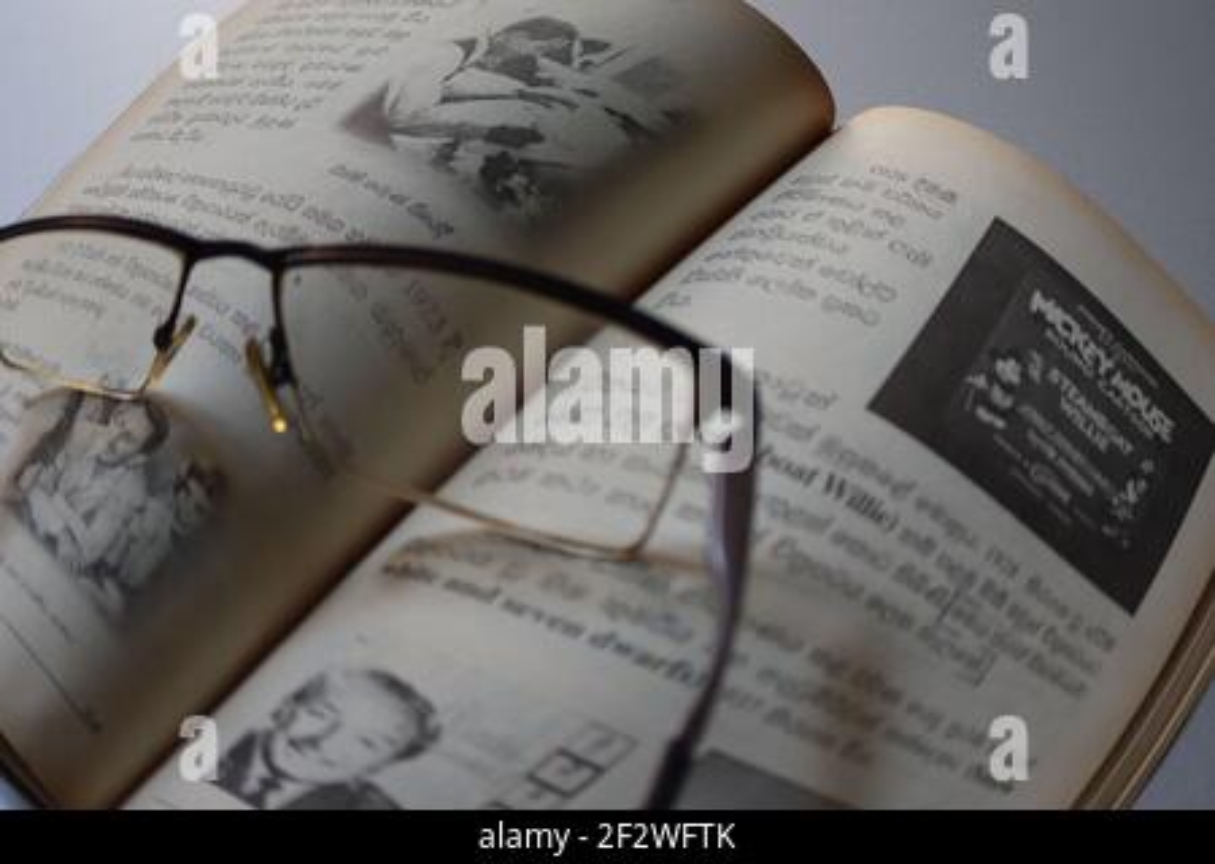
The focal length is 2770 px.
**Question:** How far is the eyeglass temple arm from me, looking through this camera?
**Answer:** 299 millimeters

